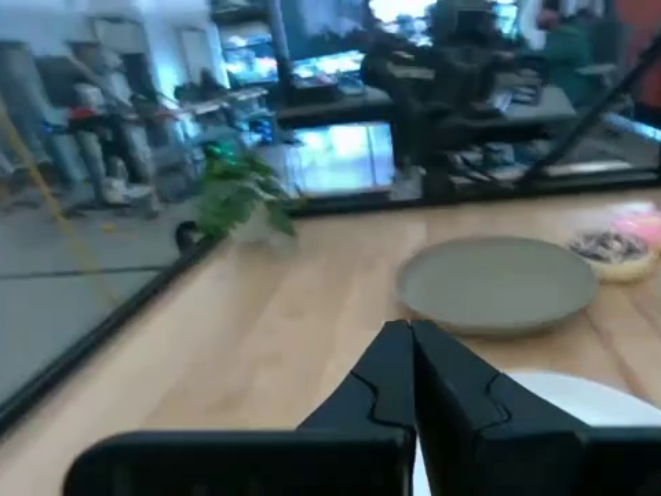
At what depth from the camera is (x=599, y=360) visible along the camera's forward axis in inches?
13.46

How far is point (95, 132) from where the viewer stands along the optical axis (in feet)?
10.340

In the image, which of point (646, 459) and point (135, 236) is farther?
point (135, 236)

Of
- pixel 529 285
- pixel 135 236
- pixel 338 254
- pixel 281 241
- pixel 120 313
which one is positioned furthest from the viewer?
pixel 135 236

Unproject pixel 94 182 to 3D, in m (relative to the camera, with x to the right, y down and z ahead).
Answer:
(-1.608, -0.447, 3.159)

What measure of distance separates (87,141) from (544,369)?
3.423 metres

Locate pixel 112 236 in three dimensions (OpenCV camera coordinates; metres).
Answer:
(-1.439, -0.077, 3.052)

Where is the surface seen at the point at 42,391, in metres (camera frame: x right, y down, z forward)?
(-0.267, 0.134, 0.429)

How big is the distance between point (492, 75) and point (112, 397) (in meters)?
0.555

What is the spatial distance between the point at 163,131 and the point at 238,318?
318.5cm

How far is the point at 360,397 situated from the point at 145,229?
11.018 feet

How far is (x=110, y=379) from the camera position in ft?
1.437

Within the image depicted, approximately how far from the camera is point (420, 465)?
0.277 m

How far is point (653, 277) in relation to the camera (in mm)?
441

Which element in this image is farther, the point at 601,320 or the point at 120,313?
the point at 120,313

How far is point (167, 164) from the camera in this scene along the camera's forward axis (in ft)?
11.121

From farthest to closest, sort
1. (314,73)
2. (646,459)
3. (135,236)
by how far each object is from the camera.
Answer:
(135,236) → (314,73) → (646,459)

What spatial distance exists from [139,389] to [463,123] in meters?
0.575

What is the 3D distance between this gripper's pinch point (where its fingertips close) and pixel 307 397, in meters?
0.279

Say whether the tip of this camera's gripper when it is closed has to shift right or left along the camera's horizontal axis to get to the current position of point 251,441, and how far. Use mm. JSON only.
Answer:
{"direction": "left", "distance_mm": 24}

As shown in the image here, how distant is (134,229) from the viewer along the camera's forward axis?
3.129m

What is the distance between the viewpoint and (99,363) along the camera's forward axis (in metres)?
0.471

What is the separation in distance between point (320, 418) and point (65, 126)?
11.728 feet

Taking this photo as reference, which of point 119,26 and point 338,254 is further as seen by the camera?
point 119,26

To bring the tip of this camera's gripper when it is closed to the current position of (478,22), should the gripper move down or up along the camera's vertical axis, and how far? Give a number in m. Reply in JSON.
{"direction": "up", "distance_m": 0.298}

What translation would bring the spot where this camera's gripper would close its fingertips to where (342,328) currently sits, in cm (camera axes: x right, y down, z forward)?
(-0.6, 6.1, 34.2)

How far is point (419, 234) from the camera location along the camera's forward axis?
0.646m
